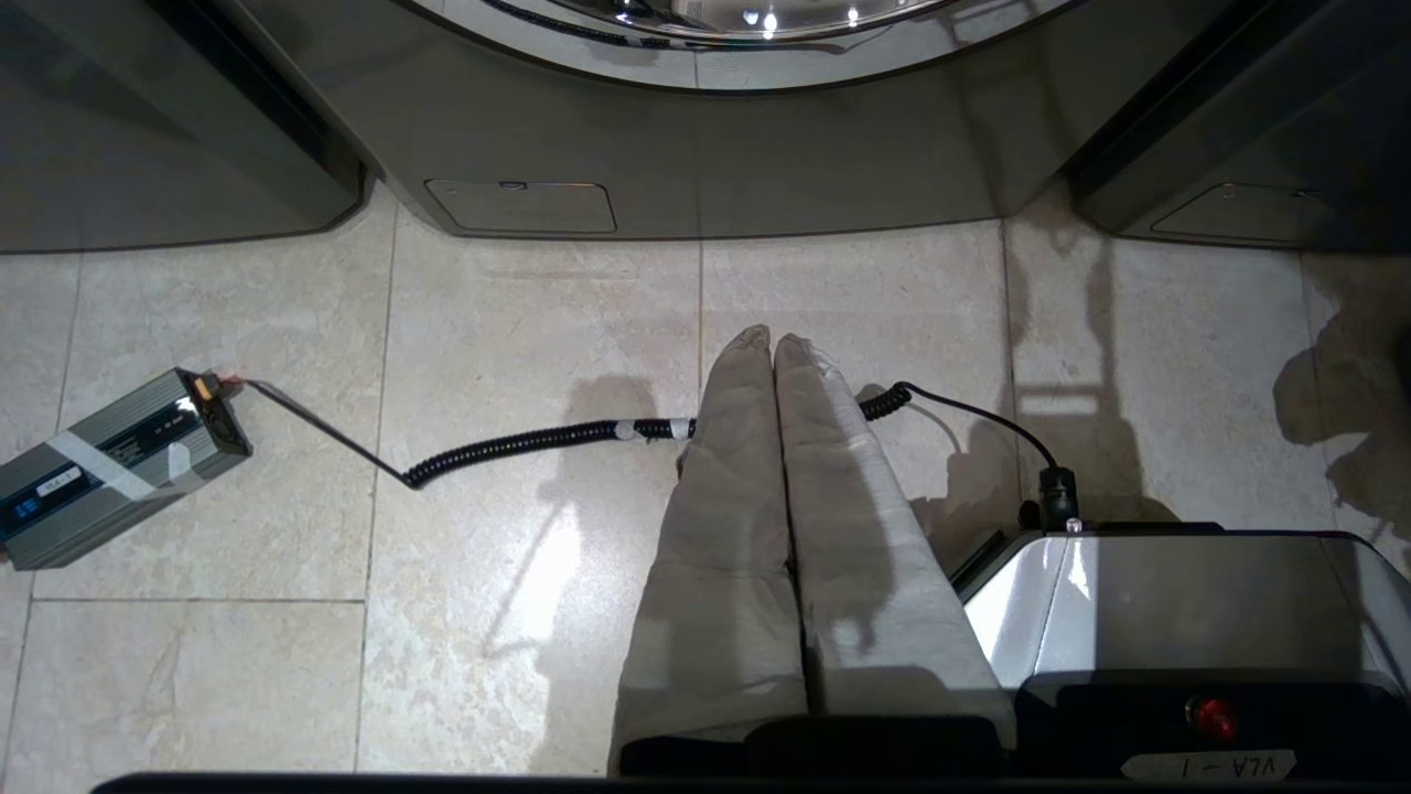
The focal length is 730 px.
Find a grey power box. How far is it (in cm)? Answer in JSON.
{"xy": [159, 442], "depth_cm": 69.5}
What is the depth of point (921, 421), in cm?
75.7
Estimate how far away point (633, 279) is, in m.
0.78
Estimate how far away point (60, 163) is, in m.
0.59
